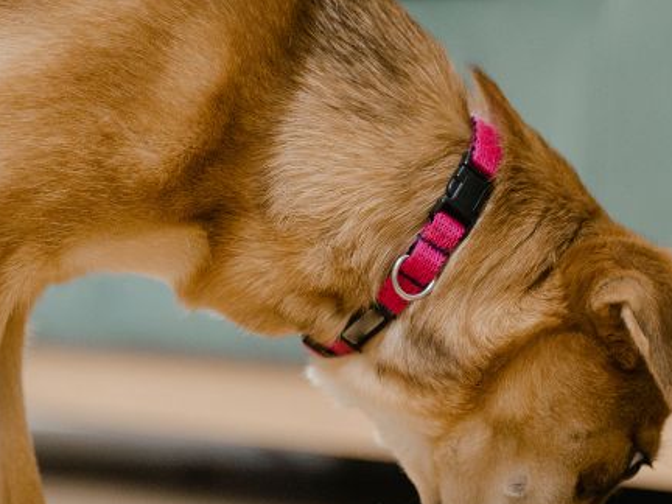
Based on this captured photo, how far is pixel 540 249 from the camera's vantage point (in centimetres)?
218

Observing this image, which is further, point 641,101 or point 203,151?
point 641,101

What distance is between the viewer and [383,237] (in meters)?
2.20

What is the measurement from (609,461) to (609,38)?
2.91 feet

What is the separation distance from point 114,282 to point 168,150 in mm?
1699

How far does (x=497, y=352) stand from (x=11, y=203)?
0.50 m

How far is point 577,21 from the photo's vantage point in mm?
3005

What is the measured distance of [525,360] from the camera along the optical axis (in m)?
2.19

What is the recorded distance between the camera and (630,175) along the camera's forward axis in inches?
115

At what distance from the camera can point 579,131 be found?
2987 millimetres

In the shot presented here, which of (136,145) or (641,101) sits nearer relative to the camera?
(136,145)

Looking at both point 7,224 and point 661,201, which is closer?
point 7,224

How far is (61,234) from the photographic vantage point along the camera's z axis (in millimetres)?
2085

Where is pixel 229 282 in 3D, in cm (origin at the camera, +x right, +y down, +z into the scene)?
(-11, 3, 224)

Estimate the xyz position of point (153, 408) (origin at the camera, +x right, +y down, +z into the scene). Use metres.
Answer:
(-0.33, 0.28, 3.93)

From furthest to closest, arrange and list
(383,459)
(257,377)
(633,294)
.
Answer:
(383,459) > (257,377) > (633,294)

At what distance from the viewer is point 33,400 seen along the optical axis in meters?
4.24

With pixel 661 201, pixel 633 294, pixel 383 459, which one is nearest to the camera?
pixel 633 294

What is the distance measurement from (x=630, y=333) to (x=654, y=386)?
164 millimetres

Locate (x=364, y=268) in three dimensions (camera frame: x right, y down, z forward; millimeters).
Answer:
(29, 17, 2205)

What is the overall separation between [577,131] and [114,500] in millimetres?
1527

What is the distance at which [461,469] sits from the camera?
88.5 inches

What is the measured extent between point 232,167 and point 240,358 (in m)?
1.46
